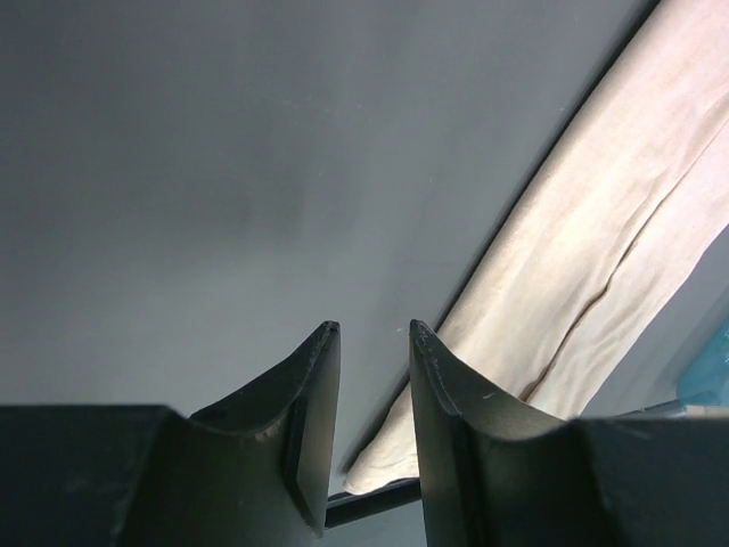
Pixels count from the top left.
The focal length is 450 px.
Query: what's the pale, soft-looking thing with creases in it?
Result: it looks like a folded piece of cloth.
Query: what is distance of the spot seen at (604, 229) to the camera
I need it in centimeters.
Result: about 26.5 cm
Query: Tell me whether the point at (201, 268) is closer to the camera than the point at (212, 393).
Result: yes
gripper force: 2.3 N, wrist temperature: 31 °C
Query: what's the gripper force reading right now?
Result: the gripper force is reading 2.3 N.
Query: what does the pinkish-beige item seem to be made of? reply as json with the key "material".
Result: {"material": "fabric"}
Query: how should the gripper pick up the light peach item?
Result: pinch an edge and lift gently
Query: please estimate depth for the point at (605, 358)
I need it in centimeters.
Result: about 37.4 cm
